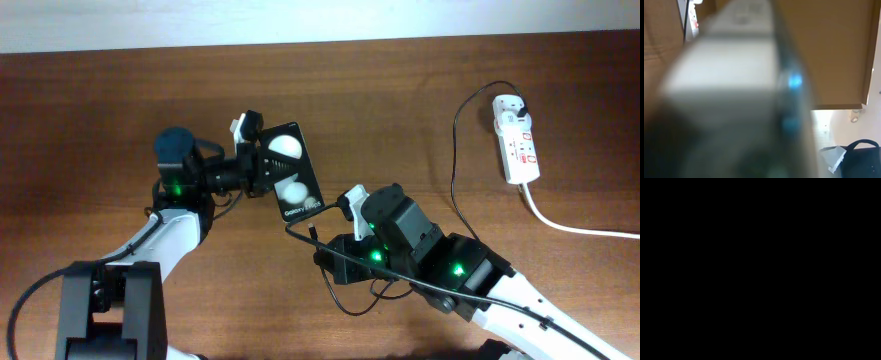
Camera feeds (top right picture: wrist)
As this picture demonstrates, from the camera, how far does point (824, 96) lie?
0.966m

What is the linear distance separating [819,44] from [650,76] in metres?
0.795

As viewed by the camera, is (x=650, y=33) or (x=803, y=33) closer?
(x=650, y=33)

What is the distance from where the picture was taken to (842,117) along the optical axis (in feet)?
9.031

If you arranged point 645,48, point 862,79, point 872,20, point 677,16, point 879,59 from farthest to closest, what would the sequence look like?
point 879,59 → point 862,79 → point 872,20 → point 677,16 → point 645,48

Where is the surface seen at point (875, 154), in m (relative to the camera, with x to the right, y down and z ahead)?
(0.150, 0.087, 0.219)

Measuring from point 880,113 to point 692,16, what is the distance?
3.045 metres

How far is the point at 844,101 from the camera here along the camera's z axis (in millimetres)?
958

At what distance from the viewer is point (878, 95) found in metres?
2.544

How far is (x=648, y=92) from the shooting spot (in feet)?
1.043

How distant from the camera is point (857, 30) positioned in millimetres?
849

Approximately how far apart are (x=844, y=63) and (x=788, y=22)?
14.90 inches

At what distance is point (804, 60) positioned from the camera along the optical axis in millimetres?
914

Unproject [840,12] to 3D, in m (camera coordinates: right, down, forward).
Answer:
(0.393, -0.385, 0.826)

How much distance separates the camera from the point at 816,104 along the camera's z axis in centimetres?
98.5

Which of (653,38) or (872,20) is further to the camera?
(872,20)

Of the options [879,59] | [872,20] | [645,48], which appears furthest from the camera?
[879,59]

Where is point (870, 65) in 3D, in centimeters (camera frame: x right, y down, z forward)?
(57.6, -12.5, 88.4)

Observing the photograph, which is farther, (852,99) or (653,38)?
(852,99)

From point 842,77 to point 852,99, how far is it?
143mm

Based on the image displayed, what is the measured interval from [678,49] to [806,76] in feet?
2.269

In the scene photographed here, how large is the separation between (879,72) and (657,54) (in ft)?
9.381

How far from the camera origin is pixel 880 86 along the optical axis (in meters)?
2.494
